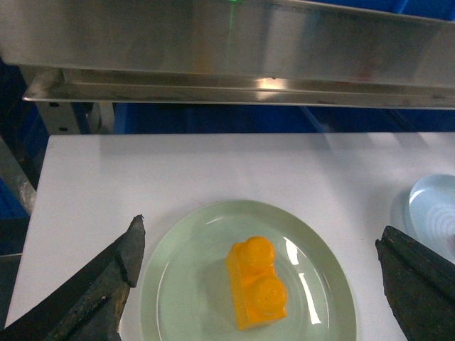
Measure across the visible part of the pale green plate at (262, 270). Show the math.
Physical span ≈ 17.5 cm
Endpoints: (146, 270), (342, 270)
Apparent span = 342 - 146 = 196 px
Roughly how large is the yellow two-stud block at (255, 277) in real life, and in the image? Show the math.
Physical span ≈ 6.3 cm
Endpoints: (248, 238), (265, 324)
Apparent span = √((265 - 248)² + (324 - 238)²) = 88 px
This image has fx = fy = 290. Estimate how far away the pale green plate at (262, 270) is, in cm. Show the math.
Distance = focal length · physical span / apparent span = 290 · 17.5 / 196 = 25.9 cm
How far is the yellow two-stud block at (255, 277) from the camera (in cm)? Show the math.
Distance = focal length · physical span / apparent span = 290 · 6.3 / 88 = 20.8 cm
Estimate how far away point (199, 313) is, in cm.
23.5
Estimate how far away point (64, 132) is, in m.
0.44
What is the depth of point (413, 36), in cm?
27.8
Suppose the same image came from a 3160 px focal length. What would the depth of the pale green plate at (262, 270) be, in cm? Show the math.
Distance = focal length · physical span / apparent span = 3160 · 17.5 / 196 = 282.1 cm
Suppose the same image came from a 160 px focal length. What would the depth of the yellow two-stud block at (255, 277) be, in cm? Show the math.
Distance = focal length · physical span / apparent span = 160 · 6.3 / 88 = 11.5 cm
